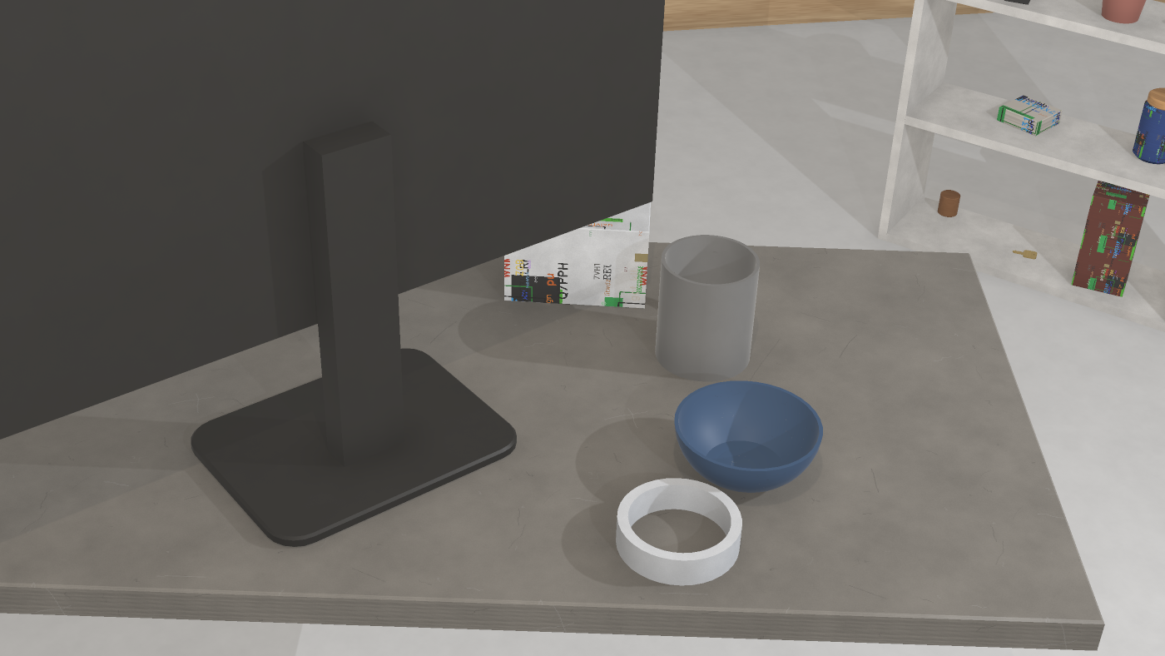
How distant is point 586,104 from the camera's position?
1.220m

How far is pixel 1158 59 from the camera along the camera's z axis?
3.577m

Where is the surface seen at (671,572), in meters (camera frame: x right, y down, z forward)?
(0.064, 0.175, 1.110)

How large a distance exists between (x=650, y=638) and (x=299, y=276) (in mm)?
1021

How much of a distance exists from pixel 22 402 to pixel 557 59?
45.9 centimetres

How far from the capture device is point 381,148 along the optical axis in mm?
1079

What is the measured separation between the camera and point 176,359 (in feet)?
3.566

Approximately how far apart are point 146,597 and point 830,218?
6.609ft

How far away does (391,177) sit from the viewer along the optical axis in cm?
109.7

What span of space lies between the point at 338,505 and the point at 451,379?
180 millimetres

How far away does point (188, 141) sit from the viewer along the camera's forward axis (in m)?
1.012

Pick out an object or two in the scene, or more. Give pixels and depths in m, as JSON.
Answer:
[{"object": "mug", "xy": [706, 313], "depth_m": 1.287}]

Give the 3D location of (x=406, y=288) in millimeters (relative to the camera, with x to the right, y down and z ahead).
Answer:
(-135, -30, 1191)

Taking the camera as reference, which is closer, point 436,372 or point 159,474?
point 159,474

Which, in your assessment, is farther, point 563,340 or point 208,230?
point 563,340

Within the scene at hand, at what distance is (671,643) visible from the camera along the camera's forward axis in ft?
6.528

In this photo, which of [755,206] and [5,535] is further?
[755,206]

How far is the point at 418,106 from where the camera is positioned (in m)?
1.117
